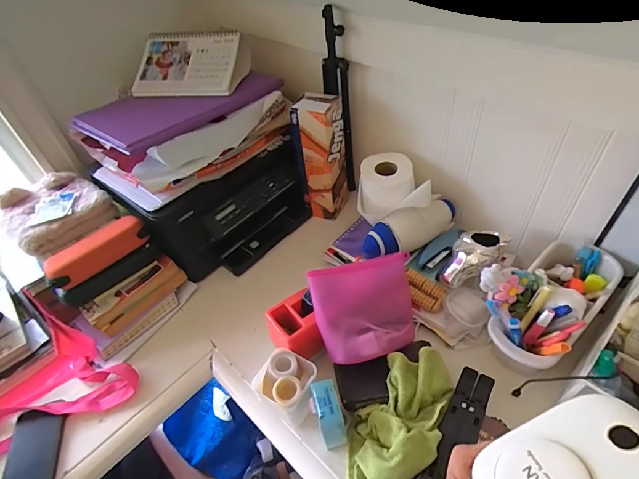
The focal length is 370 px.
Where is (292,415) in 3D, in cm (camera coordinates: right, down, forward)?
(-3.8, 24.7, 51.6)

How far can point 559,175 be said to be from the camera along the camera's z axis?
0.575m

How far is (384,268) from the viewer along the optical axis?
621 mm

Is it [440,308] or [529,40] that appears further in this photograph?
[440,308]

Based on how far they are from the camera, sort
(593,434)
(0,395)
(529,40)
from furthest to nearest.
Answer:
(0,395), (529,40), (593,434)

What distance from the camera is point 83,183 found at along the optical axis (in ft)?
2.493

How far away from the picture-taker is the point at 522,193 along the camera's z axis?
24.99 inches

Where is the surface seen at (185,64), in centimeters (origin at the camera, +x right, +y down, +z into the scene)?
(-28.3, -37.1, 78.0)

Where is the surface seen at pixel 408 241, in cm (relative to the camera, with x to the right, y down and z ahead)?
(16.7, 0.3, 68.7)

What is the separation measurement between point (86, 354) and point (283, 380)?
0.415 meters

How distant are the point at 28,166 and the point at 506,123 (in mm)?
1061

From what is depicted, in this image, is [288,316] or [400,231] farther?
[400,231]

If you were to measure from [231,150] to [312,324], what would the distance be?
37.5 cm

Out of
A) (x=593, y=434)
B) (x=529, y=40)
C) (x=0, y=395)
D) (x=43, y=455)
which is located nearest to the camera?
(x=593, y=434)

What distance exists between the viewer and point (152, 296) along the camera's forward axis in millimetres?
700

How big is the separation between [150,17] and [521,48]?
116.6cm

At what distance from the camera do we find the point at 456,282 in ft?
2.068

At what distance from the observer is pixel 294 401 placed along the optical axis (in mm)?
511

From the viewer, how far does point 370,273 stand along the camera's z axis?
1.989 feet

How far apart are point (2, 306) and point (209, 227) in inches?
19.83

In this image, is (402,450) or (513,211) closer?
(402,450)

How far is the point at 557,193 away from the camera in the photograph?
596mm

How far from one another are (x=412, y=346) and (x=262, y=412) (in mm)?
257
